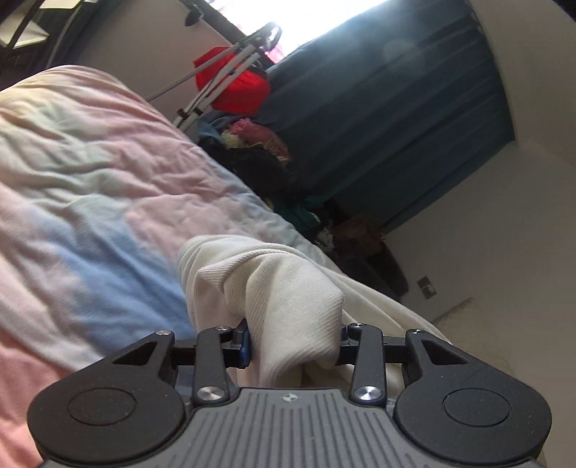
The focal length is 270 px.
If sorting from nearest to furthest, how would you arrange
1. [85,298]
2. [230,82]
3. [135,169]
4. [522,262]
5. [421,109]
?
[85,298] → [135,169] → [230,82] → [522,262] → [421,109]

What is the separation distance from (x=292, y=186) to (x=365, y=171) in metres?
0.800

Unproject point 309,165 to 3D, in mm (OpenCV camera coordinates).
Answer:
(117, -575, 1743)

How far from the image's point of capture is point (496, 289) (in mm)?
1362

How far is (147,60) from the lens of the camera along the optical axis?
111.4cm

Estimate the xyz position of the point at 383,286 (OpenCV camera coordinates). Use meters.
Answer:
(0.549, 0.213, 1.547)

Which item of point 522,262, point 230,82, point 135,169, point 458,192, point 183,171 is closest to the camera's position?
point 135,169

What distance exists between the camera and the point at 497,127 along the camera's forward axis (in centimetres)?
164.2

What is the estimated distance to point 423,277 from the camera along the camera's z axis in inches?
71.66

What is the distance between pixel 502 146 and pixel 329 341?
2.749 m

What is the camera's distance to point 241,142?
1282 millimetres

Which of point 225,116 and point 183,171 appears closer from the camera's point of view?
point 183,171

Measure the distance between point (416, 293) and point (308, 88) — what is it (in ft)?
5.109

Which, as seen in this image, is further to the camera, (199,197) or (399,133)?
(399,133)

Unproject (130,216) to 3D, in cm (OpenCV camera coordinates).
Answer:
(-22.3, -4.7, 32.2)

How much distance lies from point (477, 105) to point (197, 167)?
7.121ft

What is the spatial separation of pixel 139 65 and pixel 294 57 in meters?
0.936

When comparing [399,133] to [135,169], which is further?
[399,133]

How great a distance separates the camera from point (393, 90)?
4.729 ft

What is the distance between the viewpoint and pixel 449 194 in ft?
6.611

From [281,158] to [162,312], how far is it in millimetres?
1161

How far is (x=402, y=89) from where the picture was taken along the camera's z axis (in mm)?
1440

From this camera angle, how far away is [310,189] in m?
1.855
